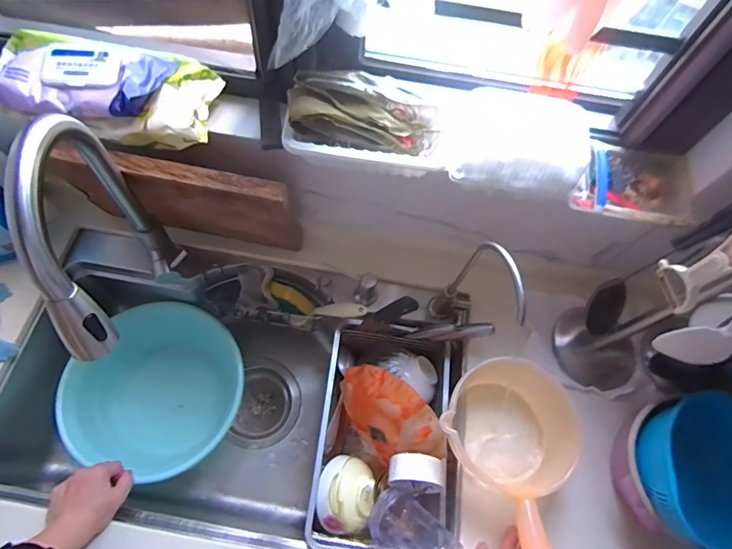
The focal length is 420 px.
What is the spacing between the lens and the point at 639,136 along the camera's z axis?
1.982 ft

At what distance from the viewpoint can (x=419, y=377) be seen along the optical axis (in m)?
0.796

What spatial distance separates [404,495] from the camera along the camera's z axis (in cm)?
66.5

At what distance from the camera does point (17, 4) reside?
2.068 feet

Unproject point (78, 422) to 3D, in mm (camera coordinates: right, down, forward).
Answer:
(-543, 278, 775)

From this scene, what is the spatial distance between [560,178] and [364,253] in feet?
1.318

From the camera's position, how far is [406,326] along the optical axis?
2.608ft

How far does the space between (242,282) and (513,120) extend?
1.769 feet

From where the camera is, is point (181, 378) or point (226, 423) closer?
point (226, 423)

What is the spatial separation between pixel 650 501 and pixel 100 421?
0.917m

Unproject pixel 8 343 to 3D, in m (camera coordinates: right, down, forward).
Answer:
(-0.598, 0.115, 0.682)

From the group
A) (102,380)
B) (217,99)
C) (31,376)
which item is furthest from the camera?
(102,380)

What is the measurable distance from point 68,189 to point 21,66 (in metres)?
0.285

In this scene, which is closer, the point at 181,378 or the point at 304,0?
the point at 304,0

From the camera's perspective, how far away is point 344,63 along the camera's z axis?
628 mm

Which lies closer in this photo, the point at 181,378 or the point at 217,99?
the point at 217,99

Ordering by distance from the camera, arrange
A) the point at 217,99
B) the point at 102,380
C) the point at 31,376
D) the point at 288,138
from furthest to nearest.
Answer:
the point at 102,380, the point at 31,376, the point at 217,99, the point at 288,138

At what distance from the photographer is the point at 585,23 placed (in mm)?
483

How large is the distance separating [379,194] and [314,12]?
1.122 ft

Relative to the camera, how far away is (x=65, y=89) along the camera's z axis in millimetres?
534

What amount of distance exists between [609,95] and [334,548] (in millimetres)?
795

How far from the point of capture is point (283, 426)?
884mm

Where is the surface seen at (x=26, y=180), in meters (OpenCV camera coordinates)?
(-0.309, -0.085, 0.372)
